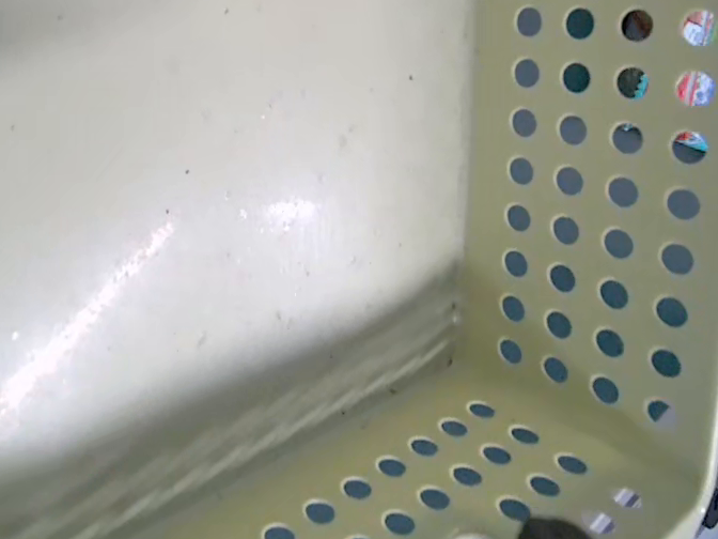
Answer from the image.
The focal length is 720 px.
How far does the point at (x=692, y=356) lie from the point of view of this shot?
about 219 millimeters
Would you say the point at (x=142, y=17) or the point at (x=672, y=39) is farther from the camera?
the point at (x=672, y=39)
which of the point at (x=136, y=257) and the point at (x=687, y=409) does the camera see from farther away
the point at (x=687, y=409)
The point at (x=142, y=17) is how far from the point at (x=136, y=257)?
about 53 millimeters
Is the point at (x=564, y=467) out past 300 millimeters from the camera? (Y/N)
N
